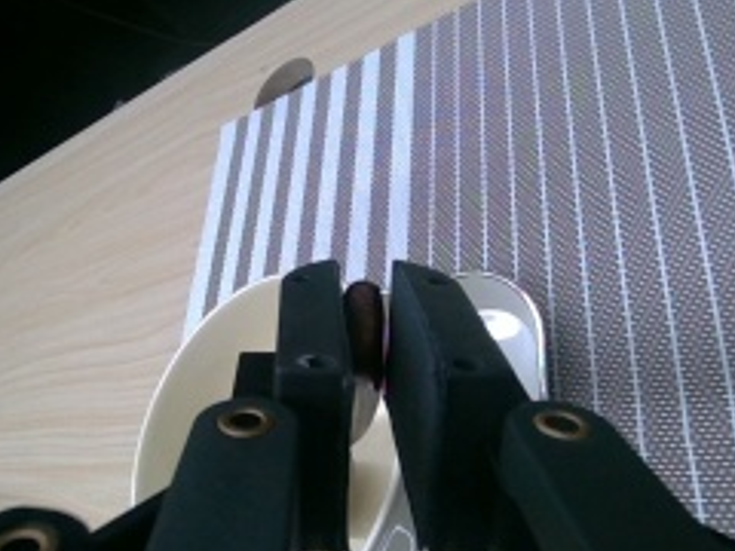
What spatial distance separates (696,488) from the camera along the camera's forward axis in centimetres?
20.3

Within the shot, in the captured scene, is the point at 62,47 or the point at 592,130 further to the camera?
the point at 62,47

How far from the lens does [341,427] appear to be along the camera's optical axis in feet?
0.256

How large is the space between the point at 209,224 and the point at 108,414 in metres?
0.131

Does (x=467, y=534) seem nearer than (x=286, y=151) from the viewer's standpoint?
Yes

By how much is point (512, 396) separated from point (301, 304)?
32 mm

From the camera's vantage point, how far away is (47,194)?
59.0 centimetres

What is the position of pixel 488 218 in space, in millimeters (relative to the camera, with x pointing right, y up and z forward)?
(49, 24, 285)

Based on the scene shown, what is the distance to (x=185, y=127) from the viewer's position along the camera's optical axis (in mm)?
479

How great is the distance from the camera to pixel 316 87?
0.398 m

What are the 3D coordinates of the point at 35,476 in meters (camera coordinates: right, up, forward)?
(-0.216, -0.130, 0.412)

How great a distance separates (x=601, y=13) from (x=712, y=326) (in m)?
0.148

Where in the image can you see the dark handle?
(359, 316)

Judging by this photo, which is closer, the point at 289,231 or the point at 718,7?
the point at 718,7

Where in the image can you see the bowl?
[185,405]

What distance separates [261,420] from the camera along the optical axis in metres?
0.070

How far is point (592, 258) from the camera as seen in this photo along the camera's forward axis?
0.823ft

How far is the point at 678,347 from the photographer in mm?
222

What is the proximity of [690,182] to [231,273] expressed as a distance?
0.761 feet
